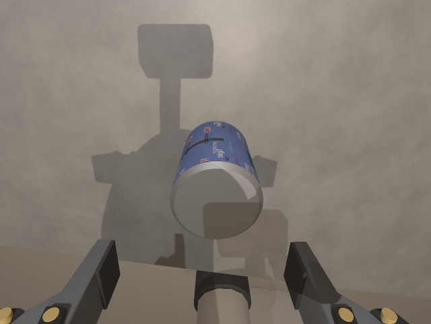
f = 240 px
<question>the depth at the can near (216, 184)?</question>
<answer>It's 0.18 m away.</answer>
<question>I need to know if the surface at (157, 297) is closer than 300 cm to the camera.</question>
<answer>yep</answer>
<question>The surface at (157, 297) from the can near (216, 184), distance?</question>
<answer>Close to 1.69 m.</answer>
